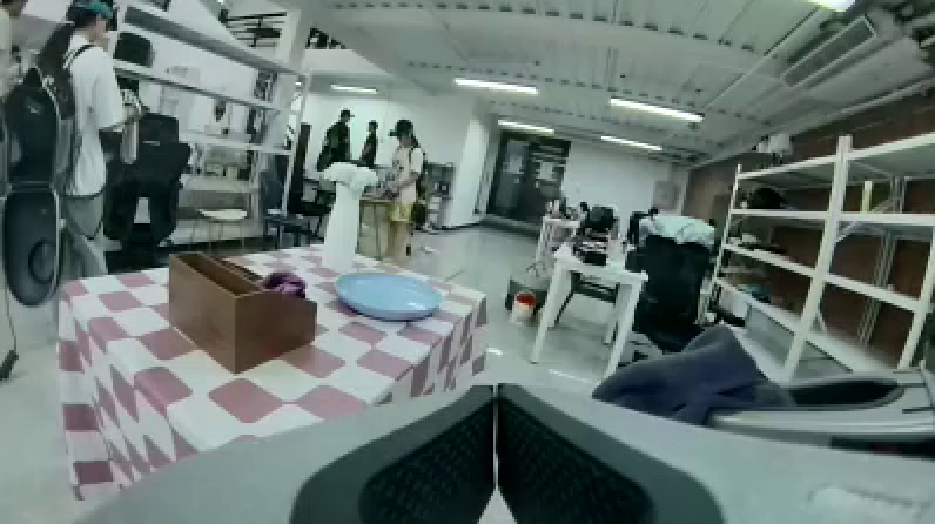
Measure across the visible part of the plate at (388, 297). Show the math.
Real size ≈ 24.1 cm
Edge pixels: (339, 297), (442, 297)
Size in pixels = 442 - 339 = 103 px
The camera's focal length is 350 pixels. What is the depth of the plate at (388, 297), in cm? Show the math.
Depth = focal length · real size / size in pixels = 350 · 24.1 / 103 = 81.9 cm
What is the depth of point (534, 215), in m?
5.382
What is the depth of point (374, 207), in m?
3.647
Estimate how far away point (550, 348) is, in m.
2.597
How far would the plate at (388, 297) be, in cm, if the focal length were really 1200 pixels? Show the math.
Depth = focal length · real size / size in pixels = 1200 · 24.1 / 103 = 280.8 cm
